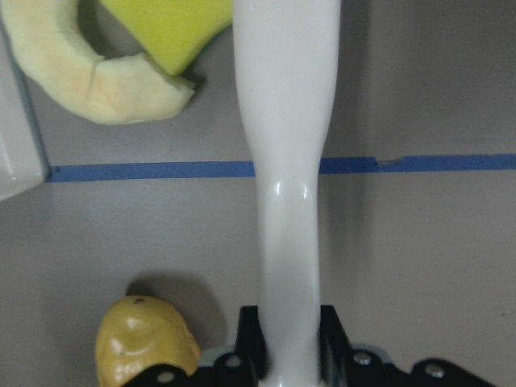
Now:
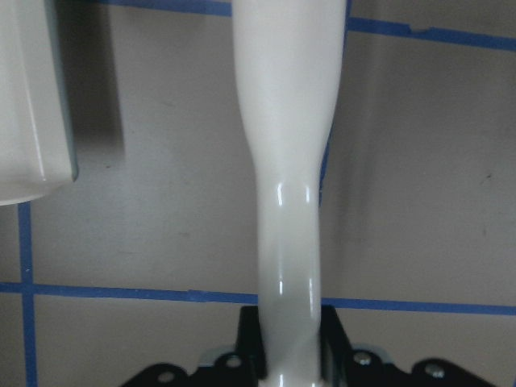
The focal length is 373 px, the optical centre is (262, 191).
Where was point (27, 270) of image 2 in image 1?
out of view
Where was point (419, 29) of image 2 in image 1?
[378, 161]
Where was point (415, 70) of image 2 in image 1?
[379, 209]
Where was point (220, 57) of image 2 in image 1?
[129, 227]
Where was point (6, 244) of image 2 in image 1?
out of view
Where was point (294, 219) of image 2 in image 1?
moved
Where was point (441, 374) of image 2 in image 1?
on the gripper
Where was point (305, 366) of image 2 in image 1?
moved
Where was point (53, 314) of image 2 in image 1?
out of view
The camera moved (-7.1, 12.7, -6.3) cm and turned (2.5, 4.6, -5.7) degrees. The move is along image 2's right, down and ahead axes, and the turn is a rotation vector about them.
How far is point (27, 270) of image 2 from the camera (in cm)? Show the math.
Same point in image 1: out of view, so can't triangulate
Depth: about 31.7 cm
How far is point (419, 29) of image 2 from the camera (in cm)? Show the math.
Same point in image 1: (378, 161)
Lens distortion: small
Without the rotation = (378, 161) rotated by (-2.5, -4.6, 5.7) degrees = (347, 188)
Parallax in y = 188 - 29 = 159 px
Pixels from centre = 188 - 191 = -3 px
Depth = (focal length * move down - pixels from centre * move ahead) / parallax = (373 * 12.7 - (-3) * (-6.3)) / 159 = (4737.1 - 18.9) / 159 = 4718.2 / 159 = 29.7 cm
